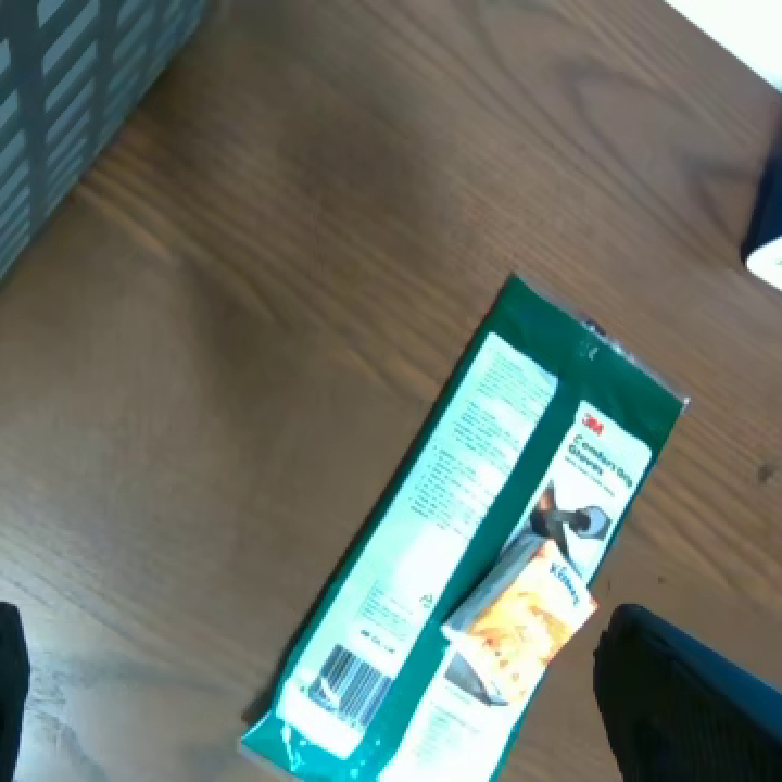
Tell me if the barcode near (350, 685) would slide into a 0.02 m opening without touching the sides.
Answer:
no
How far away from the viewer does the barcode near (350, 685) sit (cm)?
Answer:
The depth is 36.0 cm.
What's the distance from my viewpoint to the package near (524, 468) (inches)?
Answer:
Estimated at 15.9 in.
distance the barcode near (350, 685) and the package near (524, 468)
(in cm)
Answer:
Estimated: 15.3 cm.
